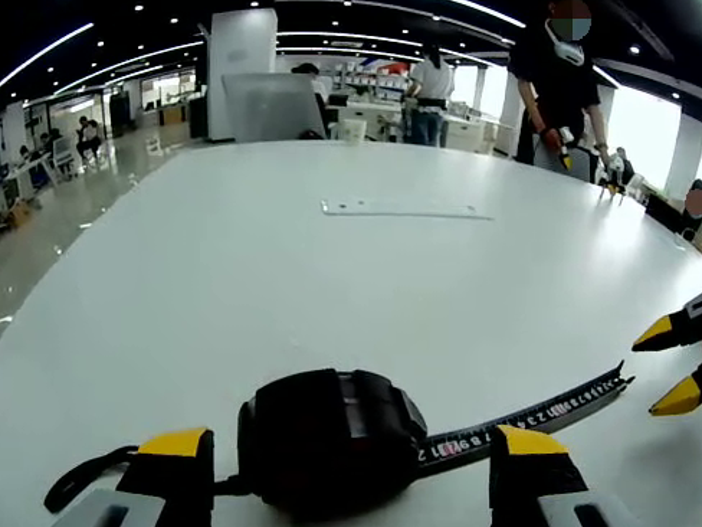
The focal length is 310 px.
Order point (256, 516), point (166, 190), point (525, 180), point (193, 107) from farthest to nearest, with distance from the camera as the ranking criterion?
point (193, 107) > point (525, 180) > point (166, 190) > point (256, 516)

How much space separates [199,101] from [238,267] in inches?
215.70

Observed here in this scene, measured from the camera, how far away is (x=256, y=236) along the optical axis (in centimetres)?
37.9

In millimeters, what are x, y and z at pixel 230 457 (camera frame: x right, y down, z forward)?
(-77, 118, 150)

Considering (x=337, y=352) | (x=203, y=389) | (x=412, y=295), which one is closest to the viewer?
(x=203, y=389)

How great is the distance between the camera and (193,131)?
449.9 cm

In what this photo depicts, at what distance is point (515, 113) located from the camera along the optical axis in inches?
183.59

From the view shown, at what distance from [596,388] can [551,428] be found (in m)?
0.07

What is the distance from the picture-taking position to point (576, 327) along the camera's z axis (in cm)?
26.6

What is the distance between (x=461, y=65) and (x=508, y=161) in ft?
19.26

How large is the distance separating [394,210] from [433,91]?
256.9 cm

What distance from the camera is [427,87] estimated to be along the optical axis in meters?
2.41

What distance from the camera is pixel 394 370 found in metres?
0.22

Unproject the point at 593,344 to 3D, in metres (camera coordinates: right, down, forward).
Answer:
(0.263, 0.082, 0.243)

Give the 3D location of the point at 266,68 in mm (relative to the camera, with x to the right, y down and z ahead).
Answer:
(-1388, -3224, 4108)

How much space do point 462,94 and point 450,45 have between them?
117.4 cm

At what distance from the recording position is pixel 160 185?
0.57 meters

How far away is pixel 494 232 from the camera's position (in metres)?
0.45

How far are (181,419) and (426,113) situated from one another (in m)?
2.95

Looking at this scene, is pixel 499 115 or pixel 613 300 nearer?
pixel 613 300

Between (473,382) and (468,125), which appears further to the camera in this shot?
(468,125)

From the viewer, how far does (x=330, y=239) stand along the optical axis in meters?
0.38
